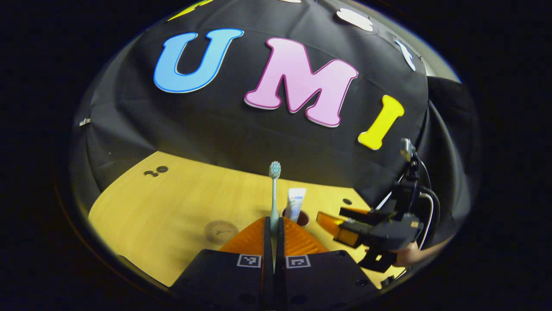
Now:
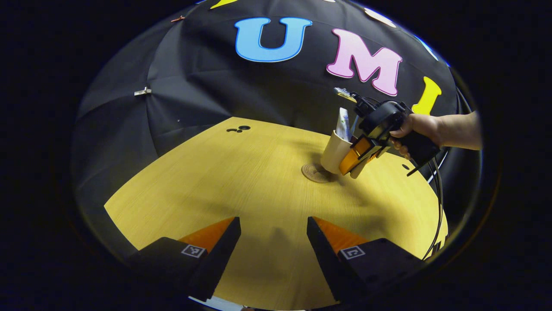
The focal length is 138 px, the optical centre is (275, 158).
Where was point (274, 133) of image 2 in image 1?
[188, 177]
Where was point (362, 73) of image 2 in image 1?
[292, 100]
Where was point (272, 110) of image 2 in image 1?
[189, 147]
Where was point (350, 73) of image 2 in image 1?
[276, 102]
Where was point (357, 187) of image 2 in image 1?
hidden
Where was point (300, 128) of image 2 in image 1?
[223, 167]
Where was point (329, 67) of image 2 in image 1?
[249, 96]
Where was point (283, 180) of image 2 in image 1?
[181, 243]
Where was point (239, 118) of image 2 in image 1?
[162, 153]
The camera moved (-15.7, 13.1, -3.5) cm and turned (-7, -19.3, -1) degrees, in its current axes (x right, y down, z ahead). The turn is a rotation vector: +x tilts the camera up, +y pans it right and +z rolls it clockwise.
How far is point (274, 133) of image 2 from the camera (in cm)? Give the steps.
Same point in image 1: (188, 177)
Lens distortion: too large to triangulate
Depth ≈ 56.1 cm
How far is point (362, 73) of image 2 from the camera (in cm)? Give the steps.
Same point in image 1: (292, 100)
Lens distortion: too large to triangulate
Depth ≈ 38.2 cm
